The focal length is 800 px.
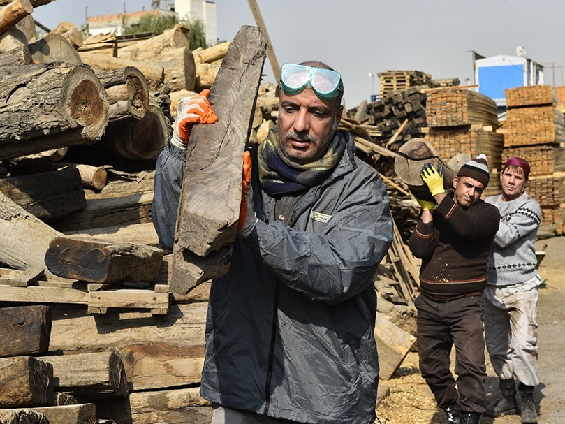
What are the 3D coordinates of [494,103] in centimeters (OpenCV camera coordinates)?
(392, -201, 1473)

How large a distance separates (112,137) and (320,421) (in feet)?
18.0

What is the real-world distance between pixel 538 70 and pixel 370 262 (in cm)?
4573

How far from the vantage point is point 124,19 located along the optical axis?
2266 inches

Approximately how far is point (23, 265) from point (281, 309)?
339 cm

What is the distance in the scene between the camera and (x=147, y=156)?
7.89 metres

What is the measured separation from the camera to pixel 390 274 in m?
9.82

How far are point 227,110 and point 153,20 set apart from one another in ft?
174

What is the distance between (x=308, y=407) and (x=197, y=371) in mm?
2312

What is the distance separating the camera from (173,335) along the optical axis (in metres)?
5.04

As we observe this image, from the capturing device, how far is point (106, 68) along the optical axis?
33.5ft

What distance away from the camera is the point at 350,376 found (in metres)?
2.79

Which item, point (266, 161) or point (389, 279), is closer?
point (266, 161)

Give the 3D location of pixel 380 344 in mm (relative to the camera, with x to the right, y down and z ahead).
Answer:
(849, 1144, 6887)

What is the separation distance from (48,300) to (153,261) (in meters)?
0.68

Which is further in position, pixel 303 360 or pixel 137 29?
pixel 137 29

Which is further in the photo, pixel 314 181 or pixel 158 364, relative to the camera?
pixel 158 364

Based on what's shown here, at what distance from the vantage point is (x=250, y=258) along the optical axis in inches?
115

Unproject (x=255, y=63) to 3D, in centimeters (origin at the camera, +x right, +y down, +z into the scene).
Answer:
(-10, -55, 298)

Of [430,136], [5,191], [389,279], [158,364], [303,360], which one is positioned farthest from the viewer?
[430,136]

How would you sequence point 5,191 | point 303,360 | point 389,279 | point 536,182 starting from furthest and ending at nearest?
1. point 536,182
2. point 389,279
3. point 5,191
4. point 303,360

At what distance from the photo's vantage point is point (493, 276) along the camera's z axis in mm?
6480

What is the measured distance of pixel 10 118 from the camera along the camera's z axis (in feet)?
20.1
